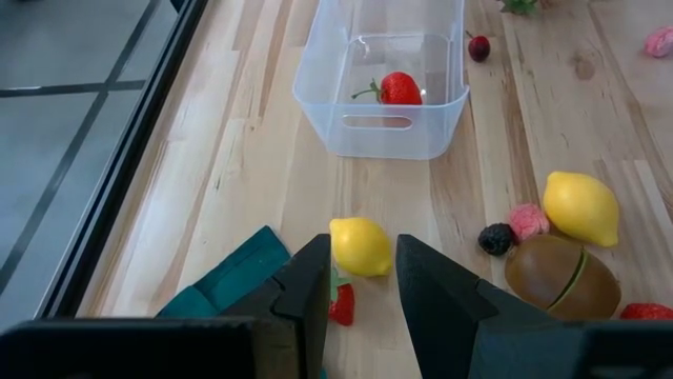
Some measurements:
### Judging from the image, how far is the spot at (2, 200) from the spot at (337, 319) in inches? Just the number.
85.3

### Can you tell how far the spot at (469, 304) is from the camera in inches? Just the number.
2.5

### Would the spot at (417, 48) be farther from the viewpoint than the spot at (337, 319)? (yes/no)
Yes.

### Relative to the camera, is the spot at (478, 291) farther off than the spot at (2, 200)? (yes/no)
No.

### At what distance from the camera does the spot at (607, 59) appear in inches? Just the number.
13.2

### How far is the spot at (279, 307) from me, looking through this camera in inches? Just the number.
2.4

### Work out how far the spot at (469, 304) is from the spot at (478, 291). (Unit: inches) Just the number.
0.3

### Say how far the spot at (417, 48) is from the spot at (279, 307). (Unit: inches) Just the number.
15.3

